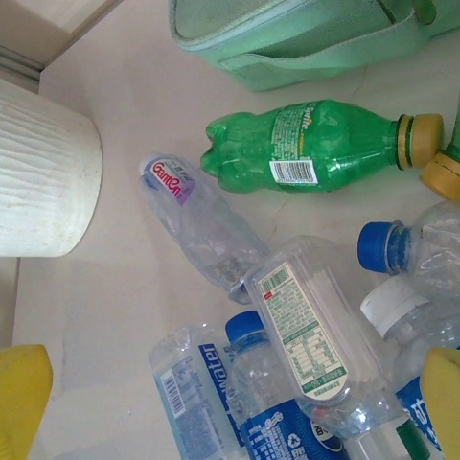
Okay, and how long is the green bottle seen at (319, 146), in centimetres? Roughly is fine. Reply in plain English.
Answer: Around 15 centimeters, longest side.
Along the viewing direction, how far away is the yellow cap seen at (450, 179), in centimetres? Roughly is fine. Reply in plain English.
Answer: It's roughly 19 centimeters from the lens.
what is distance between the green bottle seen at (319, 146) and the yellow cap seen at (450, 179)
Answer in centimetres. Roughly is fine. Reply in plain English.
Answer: approx 7 centimeters
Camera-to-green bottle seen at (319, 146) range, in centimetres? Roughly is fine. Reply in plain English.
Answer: It's 23 centimeters away.
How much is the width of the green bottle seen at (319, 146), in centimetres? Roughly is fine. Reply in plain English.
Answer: It measures about 6 centimeters.
